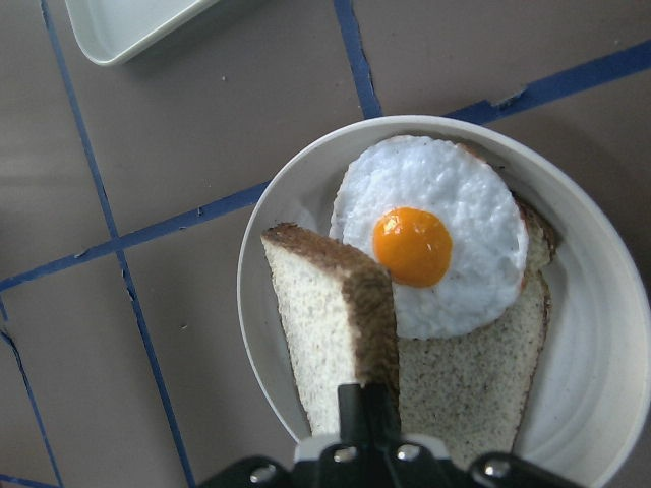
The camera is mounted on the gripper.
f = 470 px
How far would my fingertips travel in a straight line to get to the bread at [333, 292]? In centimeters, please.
My estimate: 4.3 centimeters.
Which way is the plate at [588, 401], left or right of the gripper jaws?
Right, as far as I can tell.
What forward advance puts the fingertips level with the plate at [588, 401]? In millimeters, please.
40 millimeters.
